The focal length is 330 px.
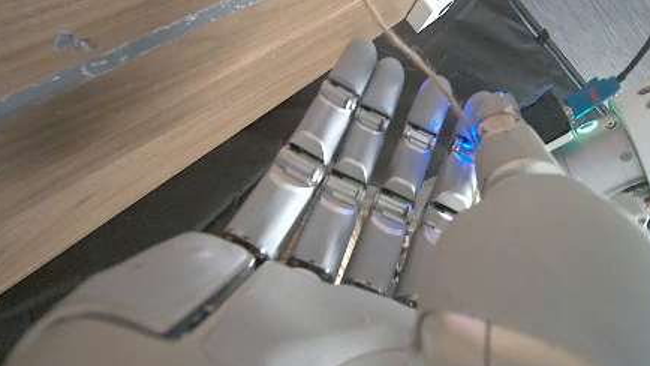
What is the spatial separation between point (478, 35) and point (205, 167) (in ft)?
2.507

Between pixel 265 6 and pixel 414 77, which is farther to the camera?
pixel 414 77

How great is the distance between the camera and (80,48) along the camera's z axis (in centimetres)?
26.9

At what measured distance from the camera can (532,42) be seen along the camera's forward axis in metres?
0.892

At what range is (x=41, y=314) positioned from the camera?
17.72 inches

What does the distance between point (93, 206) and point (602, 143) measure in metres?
0.506

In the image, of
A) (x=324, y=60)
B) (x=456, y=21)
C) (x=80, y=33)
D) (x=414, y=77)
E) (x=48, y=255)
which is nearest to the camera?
(x=80, y=33)

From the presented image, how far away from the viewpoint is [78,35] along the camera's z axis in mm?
261

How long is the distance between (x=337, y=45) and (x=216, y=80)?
0.914 feet

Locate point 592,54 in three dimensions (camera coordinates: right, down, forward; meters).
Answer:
(1.468, -0.654, 1.650)

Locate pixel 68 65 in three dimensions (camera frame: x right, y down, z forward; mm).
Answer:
(-174, -74, 273)

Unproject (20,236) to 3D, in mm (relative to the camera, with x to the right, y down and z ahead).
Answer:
(-295, 51, 386)

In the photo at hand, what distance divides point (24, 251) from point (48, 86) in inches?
8.89

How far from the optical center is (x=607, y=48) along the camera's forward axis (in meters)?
1.584

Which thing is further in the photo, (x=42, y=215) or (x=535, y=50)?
(x=535, y=50)

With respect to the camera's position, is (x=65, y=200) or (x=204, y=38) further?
(x=65, y=200)

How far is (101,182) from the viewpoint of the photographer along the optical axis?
41.5cm

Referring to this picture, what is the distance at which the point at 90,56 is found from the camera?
0.280m

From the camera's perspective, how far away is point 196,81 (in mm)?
397

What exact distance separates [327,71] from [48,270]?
0.508 metres

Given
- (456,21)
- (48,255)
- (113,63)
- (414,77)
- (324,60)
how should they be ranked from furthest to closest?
(456,21) → (414,77) → (324,60) → (48,255) → (113,63)

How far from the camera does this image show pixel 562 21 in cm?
167.7

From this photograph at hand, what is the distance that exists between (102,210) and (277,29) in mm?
299
